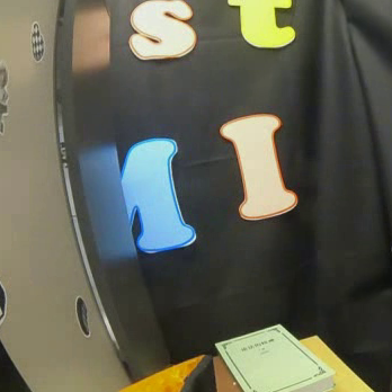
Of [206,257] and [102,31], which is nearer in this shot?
[102,31]

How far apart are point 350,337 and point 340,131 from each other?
2.341ft

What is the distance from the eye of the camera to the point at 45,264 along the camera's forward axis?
1.008 feet

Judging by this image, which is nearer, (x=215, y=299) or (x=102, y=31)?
(x=102, y=31)

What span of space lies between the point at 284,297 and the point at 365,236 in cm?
31.4

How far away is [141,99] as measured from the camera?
922mm

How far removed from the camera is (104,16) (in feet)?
2.014

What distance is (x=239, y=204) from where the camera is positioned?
0.973m

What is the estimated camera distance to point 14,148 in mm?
277

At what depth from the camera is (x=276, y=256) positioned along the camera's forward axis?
0.988 metres

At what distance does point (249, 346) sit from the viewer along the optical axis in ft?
2.419

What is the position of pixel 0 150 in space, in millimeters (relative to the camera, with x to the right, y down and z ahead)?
(-157, -41, 252)

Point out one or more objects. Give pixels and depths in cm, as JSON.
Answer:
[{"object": "books", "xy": [268, 383], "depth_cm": 57.5}]

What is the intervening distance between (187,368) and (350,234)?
914 mm

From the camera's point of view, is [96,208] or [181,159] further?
[181,159]

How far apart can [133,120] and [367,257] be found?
0.770 metres

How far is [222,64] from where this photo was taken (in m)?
0.975

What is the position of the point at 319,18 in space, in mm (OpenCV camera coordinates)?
(355, -666, 998)
